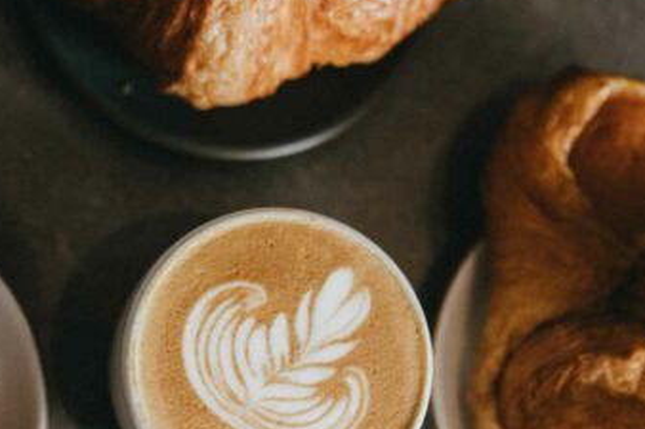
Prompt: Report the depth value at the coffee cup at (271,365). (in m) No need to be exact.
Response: 0.46 metres.

